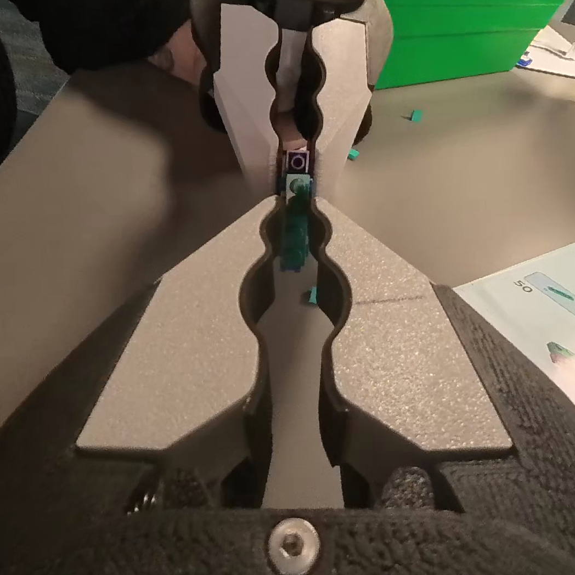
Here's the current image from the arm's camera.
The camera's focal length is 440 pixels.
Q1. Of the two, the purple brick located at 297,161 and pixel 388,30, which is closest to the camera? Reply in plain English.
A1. The purple brick located at 297,161 is closer.

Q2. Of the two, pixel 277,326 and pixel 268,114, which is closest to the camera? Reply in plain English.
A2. Pixel 268,114 is closer.

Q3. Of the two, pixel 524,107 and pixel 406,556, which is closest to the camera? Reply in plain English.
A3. Pixel 406,556 is closer.

